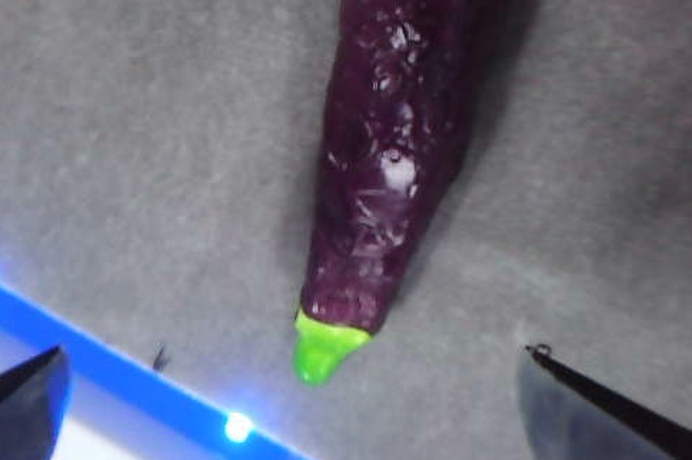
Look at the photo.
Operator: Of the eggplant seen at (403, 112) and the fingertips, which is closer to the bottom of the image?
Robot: the fingertips
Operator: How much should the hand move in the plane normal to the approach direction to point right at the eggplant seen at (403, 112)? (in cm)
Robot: right: 2.3 cm, then up: 4.7 cm
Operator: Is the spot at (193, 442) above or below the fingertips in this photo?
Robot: below
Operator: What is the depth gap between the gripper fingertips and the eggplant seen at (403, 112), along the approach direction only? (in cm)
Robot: about 2.8 cm
